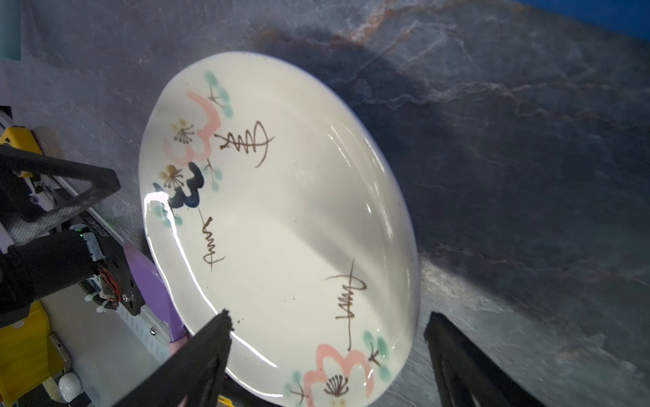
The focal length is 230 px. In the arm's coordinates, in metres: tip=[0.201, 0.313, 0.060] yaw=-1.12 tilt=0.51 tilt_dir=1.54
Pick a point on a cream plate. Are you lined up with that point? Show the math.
Cream plate: at (281, 238)
Going straight down, the gripper lands at: (350, 286)
Gap right in the picture ~ -0.045 m
Gap up in the picture ~ 0.016 m
Picture right, in the arm's axes = (cos(yaw), sin(yaw)) = (cos(-1.12), sin(-1.12)) = (0.436, -0.900)
Picture up, in the arm's axes = (-sin(yaw), cos(yaw)) = (0.900, 0.436)
Move = gap right * picture right + gap up * picture up = -0.045 * (0.436, -0.900) + 0.016 * (0.900, 0.436) = (-0.005, 0.047) m
Target = tip + move = (0.201, 0.313) + (-0.005, 0.047) = (0.196, 0.360) m
Distance to move = sqrt((-0.005)**2 + 0.047**2) = 0.047 m
Lined up (within 0.02 m)? 0.047 >= 0.02, so no
